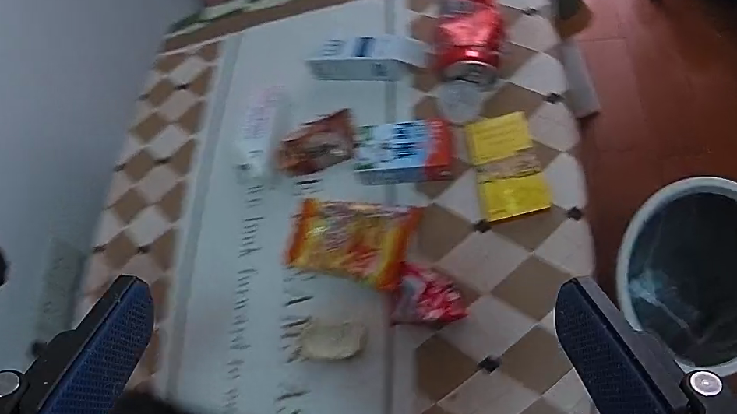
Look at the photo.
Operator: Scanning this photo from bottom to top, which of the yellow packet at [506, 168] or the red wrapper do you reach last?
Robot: The yellow packet.
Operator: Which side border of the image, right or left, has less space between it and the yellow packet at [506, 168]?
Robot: Right.
